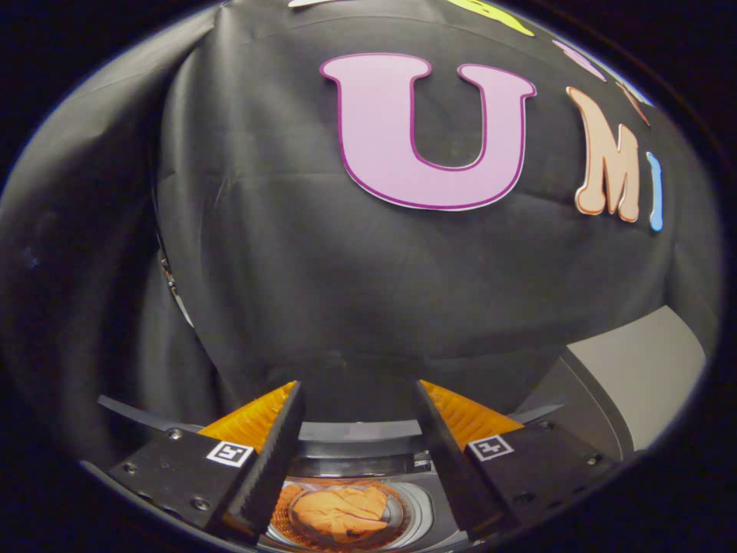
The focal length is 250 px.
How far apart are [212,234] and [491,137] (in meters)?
0.392

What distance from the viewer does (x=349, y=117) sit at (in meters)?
0.251

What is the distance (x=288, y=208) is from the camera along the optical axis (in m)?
0.307

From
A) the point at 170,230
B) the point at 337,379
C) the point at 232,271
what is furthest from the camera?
the point at 337,379

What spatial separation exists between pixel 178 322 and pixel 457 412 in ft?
1.270

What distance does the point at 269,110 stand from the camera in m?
0.235

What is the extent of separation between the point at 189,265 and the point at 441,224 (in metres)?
0.346

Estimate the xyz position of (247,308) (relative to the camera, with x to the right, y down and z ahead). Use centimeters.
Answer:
(-18.4, 5.4, 34.9)

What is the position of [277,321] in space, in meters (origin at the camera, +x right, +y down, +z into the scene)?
(-0.143, 0.080, 0.372)

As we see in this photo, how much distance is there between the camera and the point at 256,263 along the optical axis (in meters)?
0.328

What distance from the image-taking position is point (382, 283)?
1.192ft

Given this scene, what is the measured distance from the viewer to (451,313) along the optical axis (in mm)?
389

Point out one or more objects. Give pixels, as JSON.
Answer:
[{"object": "washing machine", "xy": [586, 400]}, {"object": "drum", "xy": [414, 514]}, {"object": "orange garment", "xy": [341, 514]}, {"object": "grey panel", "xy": [640, 369]}]

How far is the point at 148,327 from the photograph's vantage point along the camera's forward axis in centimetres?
24.5

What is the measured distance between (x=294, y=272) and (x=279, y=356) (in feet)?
0.575

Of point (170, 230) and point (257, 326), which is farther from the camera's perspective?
point (257, 326)

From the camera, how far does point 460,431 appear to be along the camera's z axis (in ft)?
0.256

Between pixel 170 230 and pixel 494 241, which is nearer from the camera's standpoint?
pixel 170 230
